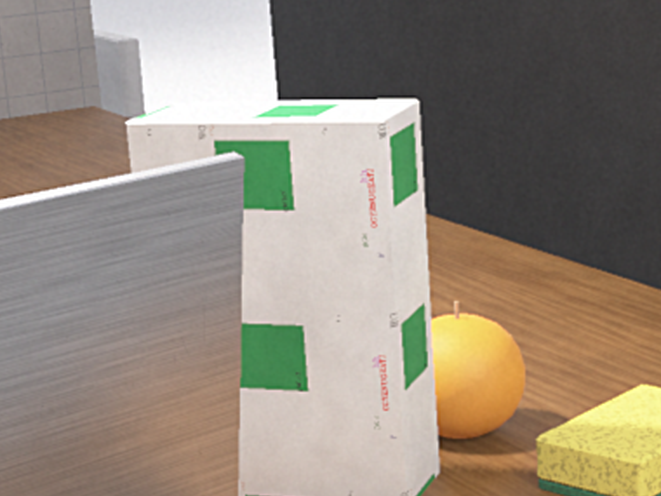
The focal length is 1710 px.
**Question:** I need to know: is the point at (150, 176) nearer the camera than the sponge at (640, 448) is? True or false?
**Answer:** true

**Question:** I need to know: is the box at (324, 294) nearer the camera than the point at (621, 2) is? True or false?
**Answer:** true

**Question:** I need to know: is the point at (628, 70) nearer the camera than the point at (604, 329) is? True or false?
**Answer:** false

